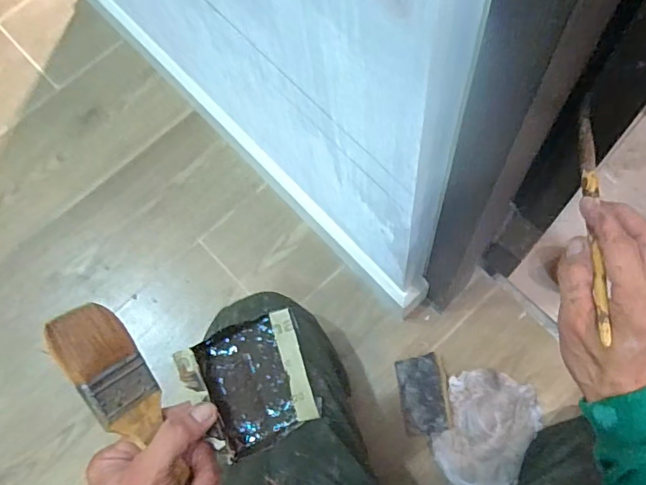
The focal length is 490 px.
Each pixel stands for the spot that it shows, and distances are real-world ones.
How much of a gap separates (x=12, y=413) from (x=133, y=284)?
268 millimetres

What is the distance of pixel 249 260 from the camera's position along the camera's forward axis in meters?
0.842

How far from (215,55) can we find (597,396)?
0.563 meters

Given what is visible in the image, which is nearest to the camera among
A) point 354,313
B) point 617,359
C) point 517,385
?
point 617,359

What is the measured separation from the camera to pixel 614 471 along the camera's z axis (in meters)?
0.297

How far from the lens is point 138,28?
0.913 metres

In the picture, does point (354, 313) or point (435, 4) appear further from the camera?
point (354, 313)

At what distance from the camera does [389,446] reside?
0.707 meters

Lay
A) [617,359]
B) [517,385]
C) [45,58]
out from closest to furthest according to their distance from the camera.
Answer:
[617,359], [517,385], [45,58]

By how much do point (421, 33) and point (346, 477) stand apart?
16.69 inches

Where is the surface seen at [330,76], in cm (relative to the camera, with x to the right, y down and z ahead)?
(1.0, -12.8, 42.1)

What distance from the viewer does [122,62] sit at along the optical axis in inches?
40.73

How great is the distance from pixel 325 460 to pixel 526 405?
351 mm

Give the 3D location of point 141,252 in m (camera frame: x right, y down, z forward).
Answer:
(-0.296, 0.026, 0.880)

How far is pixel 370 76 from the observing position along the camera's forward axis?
0.363 m

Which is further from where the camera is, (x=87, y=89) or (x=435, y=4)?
(x=87, y=89)

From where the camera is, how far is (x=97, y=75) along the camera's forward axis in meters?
1.035

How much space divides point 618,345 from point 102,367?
1.069 ft

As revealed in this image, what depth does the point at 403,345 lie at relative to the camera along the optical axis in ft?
2.523

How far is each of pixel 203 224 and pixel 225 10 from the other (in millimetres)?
420

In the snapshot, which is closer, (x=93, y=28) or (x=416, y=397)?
(x=416, y=397)

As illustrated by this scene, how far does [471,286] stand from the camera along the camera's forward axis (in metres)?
0.780

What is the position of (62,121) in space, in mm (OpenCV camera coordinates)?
(-459, -206, 1006)
